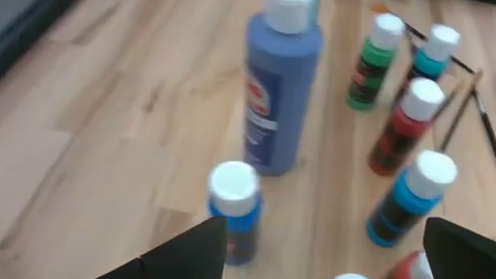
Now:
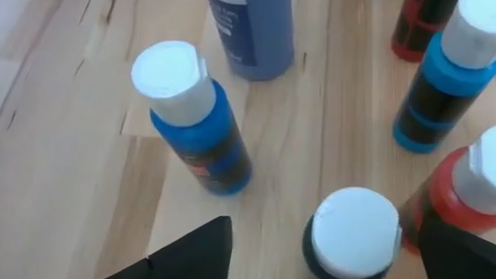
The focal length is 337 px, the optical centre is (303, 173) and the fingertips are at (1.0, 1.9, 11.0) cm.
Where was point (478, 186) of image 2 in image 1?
out of view
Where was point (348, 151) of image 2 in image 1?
[332, 239]
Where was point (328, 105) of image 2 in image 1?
[319, 201]
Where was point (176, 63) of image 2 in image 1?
[239, 179]
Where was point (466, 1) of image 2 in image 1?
[422, 160]
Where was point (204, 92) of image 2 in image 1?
[253, 198]
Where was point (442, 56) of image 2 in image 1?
[406, 188]
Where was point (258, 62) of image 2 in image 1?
[271, 164]
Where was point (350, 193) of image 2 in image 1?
[350, 277]
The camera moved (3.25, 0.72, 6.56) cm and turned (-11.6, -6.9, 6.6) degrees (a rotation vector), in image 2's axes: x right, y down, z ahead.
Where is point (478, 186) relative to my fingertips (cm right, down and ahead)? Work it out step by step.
In image 1: out of view, so can't triangulate
Depth ≈ 11.1 cm
Right of the camera = (x - centre x) · depth / focal length = (478 - 303) · 11.1 / 337 = 5.8 cm
Down from the camera = (y - centre y) · depth / focal length = (186 - 173) · 11.1 / 337 = 0.4 cm
From the fingertips = (right, down, depth) - fingertips = (5.8, 0.4, 11.1) - (1.0, 1.9, 11.0) = (4.8, -1.5, 0.1) cm
Between the fingers? maybe
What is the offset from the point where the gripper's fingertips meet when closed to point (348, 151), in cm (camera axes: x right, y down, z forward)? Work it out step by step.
In image 1: (332, 239)
Lens distortion: small
Corrected for the turn = (332, 239) rotated by (11.6, 6.9, -6.6) degrees = (376, 164)
Shift in x = 376 - 348 = 28 px
Pixels from centre = 376 - 303 = 73 px
Depth = (focal length · move right - pixels from centre · move ahead) / shift = (337 · 3.25 - 73 · 6.56) / 28 = (1095.25 - 478.88) / 28 = 616.37 / 28 = 22.0 cm
Right of the camera = (x - centre x) · depth / focal length = (348 - 303) · 22.0 / 337 = 2.9 cm
Down from the camera = (y - centre y) · depth / focal length = (151 - 173) · 22.0 / 337 = -1.4 cm
From the fingertips = (right, down, depth) - fingertips = (2.9, -1.4, 22.0) - (1.0, 1.9, 11.0) = (1.9, -3.3, 11.0) cm
Between the fingers? no
